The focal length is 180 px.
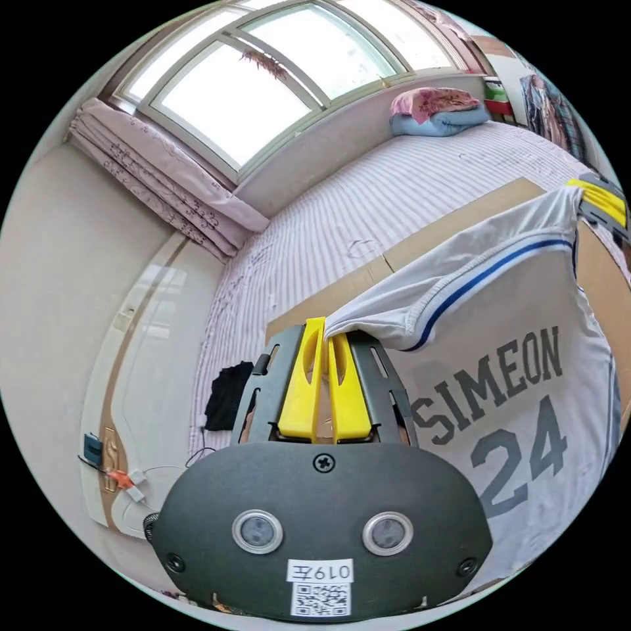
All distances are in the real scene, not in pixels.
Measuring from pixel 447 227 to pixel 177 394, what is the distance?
203.1cm

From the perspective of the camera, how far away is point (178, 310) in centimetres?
148.3

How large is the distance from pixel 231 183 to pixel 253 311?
2.05m

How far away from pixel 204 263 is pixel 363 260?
6.460 feet

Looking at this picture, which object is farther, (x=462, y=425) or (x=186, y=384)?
(x=186, y=384)

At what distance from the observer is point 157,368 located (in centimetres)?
111.7

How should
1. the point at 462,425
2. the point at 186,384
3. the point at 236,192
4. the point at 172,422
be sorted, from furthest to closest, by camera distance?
1. the point at 236,192
2. the point at 186,384
3. the point at 172,422
4. the point at 462,425

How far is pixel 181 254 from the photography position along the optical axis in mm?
1724

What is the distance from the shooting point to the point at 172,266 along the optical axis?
1587 millimetres

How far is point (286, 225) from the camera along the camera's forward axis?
1.73 metres

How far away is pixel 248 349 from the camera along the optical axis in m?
1.13

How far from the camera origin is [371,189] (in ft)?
3.83

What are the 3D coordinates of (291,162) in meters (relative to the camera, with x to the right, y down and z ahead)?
(-0.310, -1.862, 1.701)

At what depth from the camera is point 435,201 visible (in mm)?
765

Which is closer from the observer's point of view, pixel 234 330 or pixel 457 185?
pixel 457 185

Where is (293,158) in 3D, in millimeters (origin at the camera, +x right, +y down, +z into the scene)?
(-285, -1897, 1668)

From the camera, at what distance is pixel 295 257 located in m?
1.31

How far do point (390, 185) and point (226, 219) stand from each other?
74.24 inches

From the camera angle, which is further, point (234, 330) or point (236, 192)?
point (236, 192)

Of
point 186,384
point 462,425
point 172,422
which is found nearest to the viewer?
point 462,425

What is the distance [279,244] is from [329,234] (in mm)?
582

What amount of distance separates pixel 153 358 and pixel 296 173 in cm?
243.7

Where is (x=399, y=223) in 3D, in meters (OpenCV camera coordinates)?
(0.440, -0.521, 0.863)
